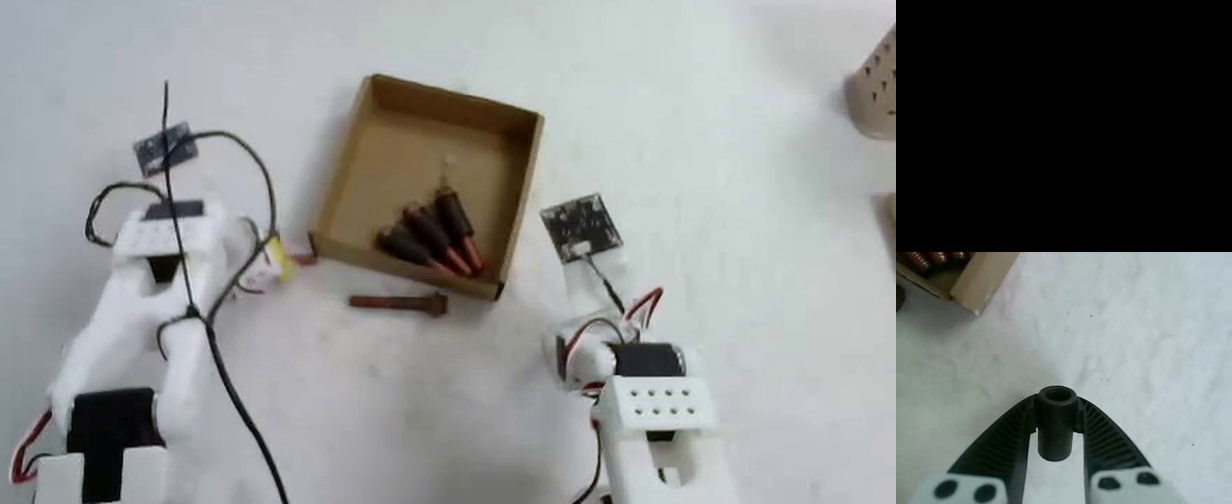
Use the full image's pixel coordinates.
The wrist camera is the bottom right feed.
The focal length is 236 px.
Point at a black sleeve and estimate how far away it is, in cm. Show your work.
Pixel: (1055, 425)
Endpoints: (1058, 386), (1058, 461)
Span in the image = 461 - 386 = 75 px
True span ≈ 4.2 cm
Depth = focal length * true span / span in the image = 236 * 4.2 / 75 = 13.2 cm
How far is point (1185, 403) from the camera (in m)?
0.167
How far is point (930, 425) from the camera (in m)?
0.143
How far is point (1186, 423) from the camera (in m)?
0.166
